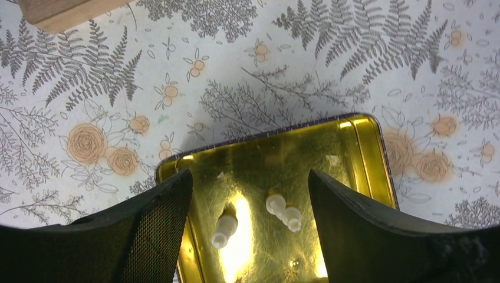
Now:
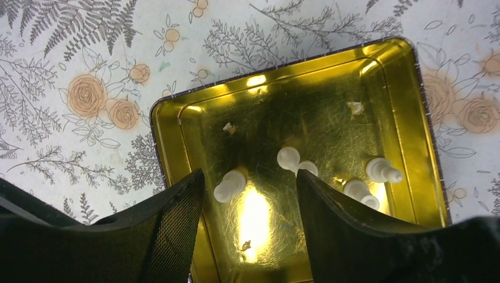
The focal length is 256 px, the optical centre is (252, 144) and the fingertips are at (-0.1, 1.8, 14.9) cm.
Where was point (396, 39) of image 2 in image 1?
[365, 115]
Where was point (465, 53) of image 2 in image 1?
[419, 117]
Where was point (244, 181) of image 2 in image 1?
[235, 224]
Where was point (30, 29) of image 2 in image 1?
[33, 80]
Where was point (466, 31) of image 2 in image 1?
[419, 99]
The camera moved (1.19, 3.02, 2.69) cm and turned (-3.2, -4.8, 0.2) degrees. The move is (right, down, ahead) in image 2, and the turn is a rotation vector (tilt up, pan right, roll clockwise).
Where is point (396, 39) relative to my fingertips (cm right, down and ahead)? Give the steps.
Match in image 1: (365, 115)
Lens distortion: small
With the camera's turn undone = (365, 115) rotated by (3.2, 4.8, -0.2) degrees = (393, 98)
Disparity in y = 98 − 39 = 59 px
Pixels from centre = 98 − 144 = -46 px
Depth = (focal length × move down − pixels from centre × move ahead) / disparity = (256 × 3.02 − (-46) × 2.69) / 59 = (773.12 − (-123.74)) / 59 = 896.86 / 59 = 15.2 cm
Right of the camera ≈ 8.7 cm
Down from the camera ≈ -6.3 cm
From the fingertips = (right, down, depth) − fingertips = (8.7, -6.3, 15.2) − (-0.1, 1.8, 14.9) = (8.8, -8.1, 0.3) cm
If I closed now, would that point be between the fingertips? no
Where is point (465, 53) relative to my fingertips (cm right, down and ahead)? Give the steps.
Match in image 1: (419, 117)
Lens distortion: small
With the camera's turn undone = (419, 117) rotated by (3.2, 4.8, -0.2) degrees = (453, 100)
Disparity in y = 100 − 53 = 47 px
Pixels from centre = 100 − 144 = -44 px
Depth = (focal length × move down − pixels from centre × move ahead) / disparity = (256 × 3.02 − (-44) × 2.69) / 47 = (773.12 − (-118.36)) / 47 = 891.48 / 47 = 19.0 cm
Right of the camera ≈ 16.0 cm
Down from the camera ≈ -6.8 cm
From the fingertips = (right, down, depth) − fingertips = (16.0, -6.8, 19.0) − (-0.1, 1.8, 14.9) = (16.1, -8.6, 4.1) cm
If I closed now, would that point be between the fingertips? no
